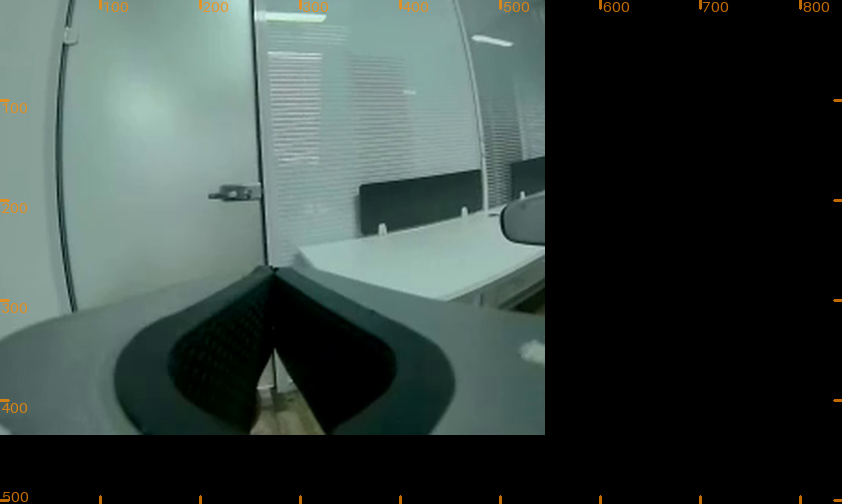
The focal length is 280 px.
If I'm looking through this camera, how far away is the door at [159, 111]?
approximately 99.0 centimeters
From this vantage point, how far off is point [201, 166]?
approximately 106.5 centimeters
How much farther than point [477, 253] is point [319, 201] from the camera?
approximately 32.5 centimeters
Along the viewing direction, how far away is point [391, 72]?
approximately 113.9 centimeters
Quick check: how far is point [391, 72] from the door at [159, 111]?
approximately 107.6 centimeters
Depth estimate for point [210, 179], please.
approximately 108.2 centimeters
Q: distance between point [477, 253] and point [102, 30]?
approximately 168.6 centimeters
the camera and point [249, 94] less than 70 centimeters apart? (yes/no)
no
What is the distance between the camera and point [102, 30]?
approximately 86.8 centimeters
